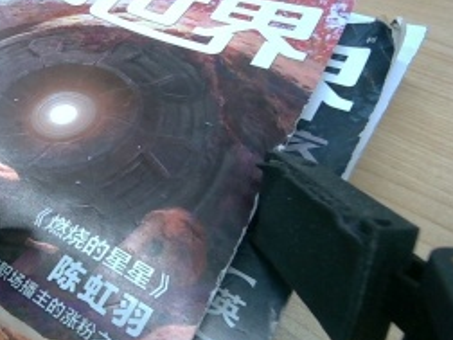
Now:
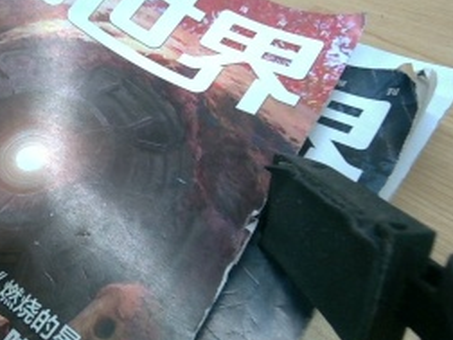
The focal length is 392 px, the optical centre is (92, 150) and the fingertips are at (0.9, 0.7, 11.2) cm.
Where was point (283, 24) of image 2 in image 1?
out of view
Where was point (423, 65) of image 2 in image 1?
[393, 17]
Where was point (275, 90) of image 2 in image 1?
[284, 50]
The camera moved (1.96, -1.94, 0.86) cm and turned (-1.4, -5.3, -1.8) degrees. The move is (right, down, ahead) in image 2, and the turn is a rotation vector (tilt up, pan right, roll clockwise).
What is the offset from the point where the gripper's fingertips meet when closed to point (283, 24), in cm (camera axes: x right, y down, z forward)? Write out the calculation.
Match in image 1: out of view, so can't triangulate
Depth: about 12.7 cm
Right of the camera = (x - centre x) * depth / focal length = (283 - 92) * 12.7 / 392 = 6.2 cm
Down from the camera = (y - centre y) * depth / focal length = (24 - 150) * 12.7 / 392 = -4.1 cm
Offset = (right, down, depth) - fingertips = (6.2, -4.1, 12.7) - (0.9, 0.7, 11.2) = (5.3, -4.8, 1.5) cm
Between the fingers? no
